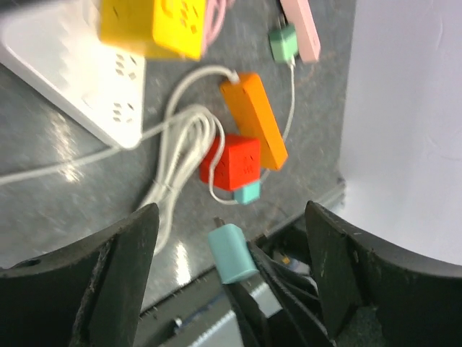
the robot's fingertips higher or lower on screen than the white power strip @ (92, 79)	lower
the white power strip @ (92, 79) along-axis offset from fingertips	0.124 metres
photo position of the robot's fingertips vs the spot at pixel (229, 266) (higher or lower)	higher
